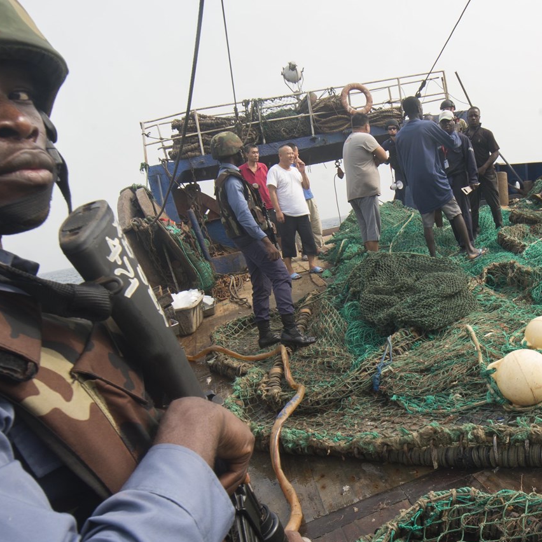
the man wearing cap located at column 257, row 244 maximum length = 1.65 meters
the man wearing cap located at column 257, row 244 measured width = 0.41 meters
